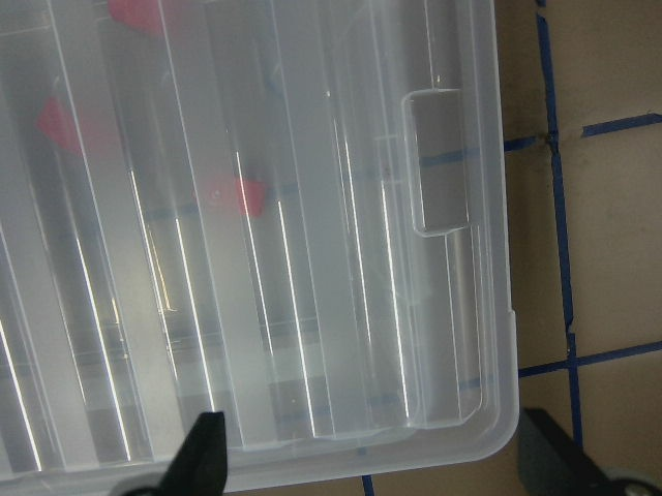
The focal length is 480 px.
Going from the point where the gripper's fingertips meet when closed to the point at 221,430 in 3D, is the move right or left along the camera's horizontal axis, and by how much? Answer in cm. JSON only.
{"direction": "left", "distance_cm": 4.5}

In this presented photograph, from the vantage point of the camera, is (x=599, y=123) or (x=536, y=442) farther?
(x=599, y=123)

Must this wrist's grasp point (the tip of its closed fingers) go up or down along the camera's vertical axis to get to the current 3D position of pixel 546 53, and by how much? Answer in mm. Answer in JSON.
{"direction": "up", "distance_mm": 240}

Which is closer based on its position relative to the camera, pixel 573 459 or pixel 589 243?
pixel 573 459

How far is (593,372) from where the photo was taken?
51.4 centimetres

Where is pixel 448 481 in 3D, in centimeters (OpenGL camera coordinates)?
(12.4, -26.4, -53.3)

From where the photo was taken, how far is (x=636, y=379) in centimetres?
51.8

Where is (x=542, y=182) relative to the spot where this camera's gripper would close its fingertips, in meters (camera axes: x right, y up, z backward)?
(0.191, 0.122, -0.311)

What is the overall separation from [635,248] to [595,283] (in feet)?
0.175

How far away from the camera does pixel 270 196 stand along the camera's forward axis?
0.422 metres

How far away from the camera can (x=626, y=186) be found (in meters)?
0.475

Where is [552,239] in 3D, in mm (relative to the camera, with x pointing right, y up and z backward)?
(218, 6, -483)

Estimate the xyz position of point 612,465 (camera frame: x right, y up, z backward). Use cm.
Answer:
(31.2, -25.0, -53.8)

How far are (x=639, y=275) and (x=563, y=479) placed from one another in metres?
0.458

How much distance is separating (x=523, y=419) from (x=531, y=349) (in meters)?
0.399

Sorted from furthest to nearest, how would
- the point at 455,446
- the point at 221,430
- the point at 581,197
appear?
the point at 581,197 > the point at 455,446 > the point at 221,430

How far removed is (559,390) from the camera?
517mm

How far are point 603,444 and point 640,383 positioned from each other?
3.17 inches

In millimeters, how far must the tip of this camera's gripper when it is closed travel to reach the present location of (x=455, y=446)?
217

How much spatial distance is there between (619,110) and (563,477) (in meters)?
0.447

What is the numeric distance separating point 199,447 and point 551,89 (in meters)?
0.455

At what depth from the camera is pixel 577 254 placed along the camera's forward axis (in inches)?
19.19

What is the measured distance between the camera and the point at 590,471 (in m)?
0.111

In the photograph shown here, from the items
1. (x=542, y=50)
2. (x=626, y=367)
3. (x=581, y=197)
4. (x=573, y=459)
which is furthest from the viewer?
(x=626, y=367)

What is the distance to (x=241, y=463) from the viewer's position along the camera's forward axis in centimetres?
38.4

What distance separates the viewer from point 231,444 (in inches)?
17.11

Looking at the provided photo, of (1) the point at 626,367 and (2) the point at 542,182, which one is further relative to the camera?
(1) the point at 626,367
